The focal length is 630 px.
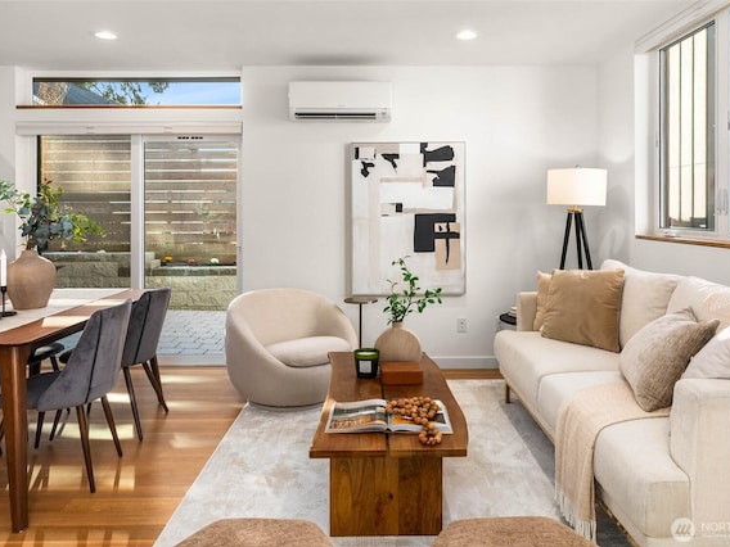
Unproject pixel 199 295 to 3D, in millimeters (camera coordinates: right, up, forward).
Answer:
(-1463, -199, 5602)

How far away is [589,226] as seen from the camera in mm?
5337

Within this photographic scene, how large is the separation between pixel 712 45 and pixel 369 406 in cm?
306

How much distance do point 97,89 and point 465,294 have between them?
3702 mm

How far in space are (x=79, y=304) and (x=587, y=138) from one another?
13.5 ft

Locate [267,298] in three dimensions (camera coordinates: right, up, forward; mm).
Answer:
(-706, -183, 4594)

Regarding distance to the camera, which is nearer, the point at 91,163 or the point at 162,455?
the point at 162,455

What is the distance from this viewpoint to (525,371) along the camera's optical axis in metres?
3.50

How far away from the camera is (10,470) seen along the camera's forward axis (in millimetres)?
2578

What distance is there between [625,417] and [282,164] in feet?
12.0

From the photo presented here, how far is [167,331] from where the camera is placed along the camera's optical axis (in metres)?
5.76

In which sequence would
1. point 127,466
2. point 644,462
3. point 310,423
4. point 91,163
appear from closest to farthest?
1. point 644,462
2. point 127,466
3. point 310,423
4. point 91,163

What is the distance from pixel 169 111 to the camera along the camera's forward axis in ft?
17.7

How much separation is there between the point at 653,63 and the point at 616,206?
42.6 inches

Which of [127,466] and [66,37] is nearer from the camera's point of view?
[127,466]

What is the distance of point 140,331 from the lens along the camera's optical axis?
12.4ft

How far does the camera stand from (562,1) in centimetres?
381

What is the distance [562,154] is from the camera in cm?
530

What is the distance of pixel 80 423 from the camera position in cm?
296

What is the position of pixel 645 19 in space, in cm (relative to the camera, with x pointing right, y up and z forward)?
(186, 168, 412)

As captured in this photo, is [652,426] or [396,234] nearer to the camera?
[652,426]

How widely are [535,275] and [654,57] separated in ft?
6.28

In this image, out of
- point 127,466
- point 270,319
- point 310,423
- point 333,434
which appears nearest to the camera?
point 333,434
